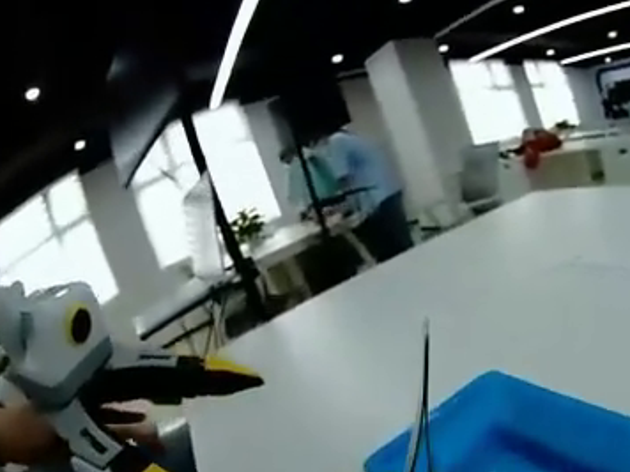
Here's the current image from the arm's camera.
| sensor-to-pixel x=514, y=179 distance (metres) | 2.68 |
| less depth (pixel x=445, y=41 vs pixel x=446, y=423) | pixel x=446, y=423 |
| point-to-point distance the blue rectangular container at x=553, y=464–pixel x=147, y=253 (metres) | 4.37 |
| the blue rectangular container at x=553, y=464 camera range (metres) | 0.17 |
